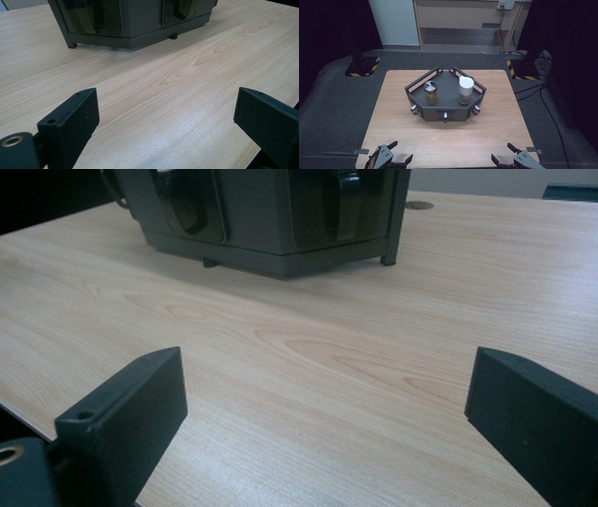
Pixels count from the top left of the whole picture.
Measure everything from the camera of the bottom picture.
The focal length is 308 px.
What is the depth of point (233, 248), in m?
0.302
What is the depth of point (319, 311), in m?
0.256
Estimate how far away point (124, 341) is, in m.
0.237
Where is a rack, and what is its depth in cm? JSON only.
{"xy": [275, 217], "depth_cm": 25.8}
